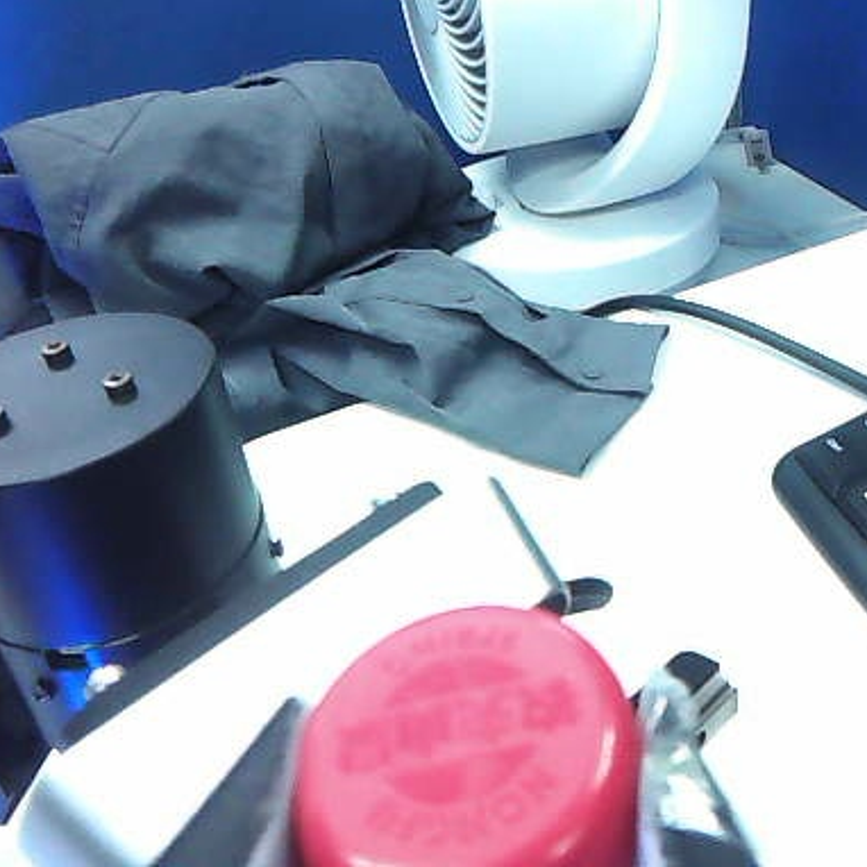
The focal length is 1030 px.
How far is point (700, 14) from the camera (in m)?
0.540
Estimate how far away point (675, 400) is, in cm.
49.1
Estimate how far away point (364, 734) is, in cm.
8.6
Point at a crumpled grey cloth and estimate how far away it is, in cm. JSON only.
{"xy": [262, 232], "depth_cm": 50.5}
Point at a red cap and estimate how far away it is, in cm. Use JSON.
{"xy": [468, 741], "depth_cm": 8.5}
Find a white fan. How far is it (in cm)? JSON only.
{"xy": [559, 3], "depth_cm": 52.9}
